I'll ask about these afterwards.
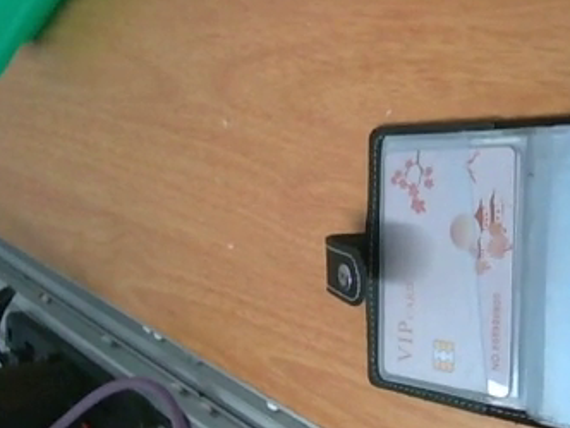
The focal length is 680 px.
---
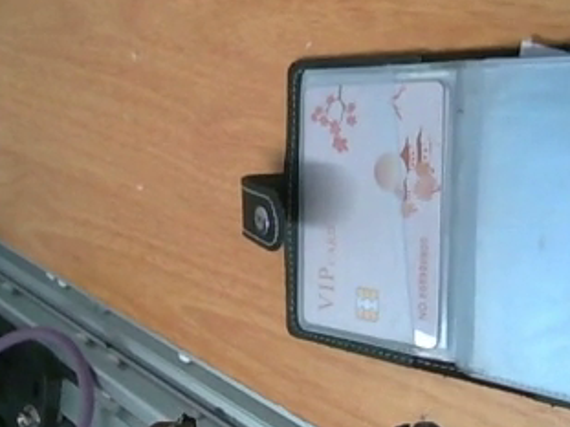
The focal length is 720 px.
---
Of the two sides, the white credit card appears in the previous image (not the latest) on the right.
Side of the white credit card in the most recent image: right.
